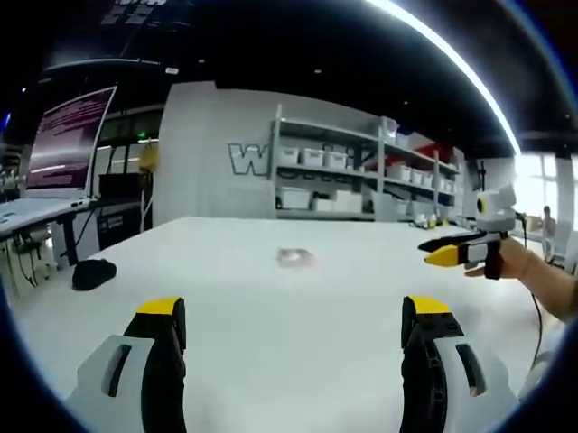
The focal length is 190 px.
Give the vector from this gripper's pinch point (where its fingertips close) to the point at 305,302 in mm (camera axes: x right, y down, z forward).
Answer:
(21, 73, 132)

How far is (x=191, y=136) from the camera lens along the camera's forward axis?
2.284m

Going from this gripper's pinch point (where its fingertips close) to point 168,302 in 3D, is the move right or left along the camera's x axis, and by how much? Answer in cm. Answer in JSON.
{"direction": "left", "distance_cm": 6.7}

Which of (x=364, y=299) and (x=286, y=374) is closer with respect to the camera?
(x=286, y=374)

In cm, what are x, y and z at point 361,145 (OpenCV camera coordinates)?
(118.0, -121.9, 298.0)

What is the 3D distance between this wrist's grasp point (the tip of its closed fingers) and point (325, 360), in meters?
0.094

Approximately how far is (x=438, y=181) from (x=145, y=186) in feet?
16.372

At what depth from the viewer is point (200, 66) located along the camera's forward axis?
1847 mm

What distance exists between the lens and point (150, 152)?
1.884 metres

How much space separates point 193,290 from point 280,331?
0.151 meters

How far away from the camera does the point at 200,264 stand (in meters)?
0.357

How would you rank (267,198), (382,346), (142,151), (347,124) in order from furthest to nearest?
(347,124) > (142,151) > (267,198) > (382,346)

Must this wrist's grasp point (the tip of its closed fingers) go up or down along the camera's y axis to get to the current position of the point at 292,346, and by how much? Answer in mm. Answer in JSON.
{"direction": "down", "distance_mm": 82}

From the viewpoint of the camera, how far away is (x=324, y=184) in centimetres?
311.6

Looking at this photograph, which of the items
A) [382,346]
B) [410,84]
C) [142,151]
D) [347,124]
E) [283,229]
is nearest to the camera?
[382,346]

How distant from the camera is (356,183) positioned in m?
3.212

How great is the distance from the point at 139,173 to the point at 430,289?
2.930m

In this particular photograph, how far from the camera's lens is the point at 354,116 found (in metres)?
3.184

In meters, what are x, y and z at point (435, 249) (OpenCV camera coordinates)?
(0.257, 0.059, 0.271)

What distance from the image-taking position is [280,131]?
2.606 m

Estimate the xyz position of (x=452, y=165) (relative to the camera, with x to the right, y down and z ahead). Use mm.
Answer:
(3637, -1170, 3127)

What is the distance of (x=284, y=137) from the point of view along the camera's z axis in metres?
2.812

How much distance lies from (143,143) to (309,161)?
3.015 m

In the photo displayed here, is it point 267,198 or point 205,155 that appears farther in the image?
point 205,155

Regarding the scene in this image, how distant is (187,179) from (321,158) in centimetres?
187.5

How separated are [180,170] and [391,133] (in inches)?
129.10

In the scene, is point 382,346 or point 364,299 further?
point 364,299
